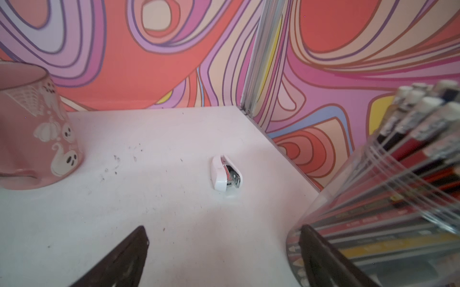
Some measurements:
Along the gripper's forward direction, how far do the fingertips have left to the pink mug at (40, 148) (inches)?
Approximately 3.8 in
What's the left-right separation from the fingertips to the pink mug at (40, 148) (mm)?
Left by 196 mm
